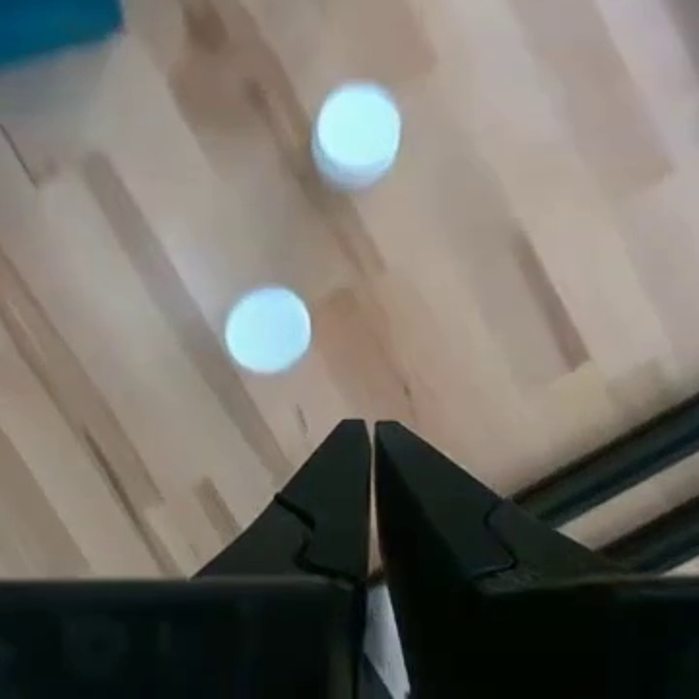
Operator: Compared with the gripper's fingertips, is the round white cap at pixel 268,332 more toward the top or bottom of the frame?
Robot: Top.
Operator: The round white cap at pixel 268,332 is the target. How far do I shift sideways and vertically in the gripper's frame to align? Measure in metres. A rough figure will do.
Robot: Left 0.03 m and down 0.04 m.
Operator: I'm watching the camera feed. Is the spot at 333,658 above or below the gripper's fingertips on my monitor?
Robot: Below.
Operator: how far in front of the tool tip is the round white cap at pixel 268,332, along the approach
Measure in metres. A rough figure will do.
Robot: About 0.17 m.
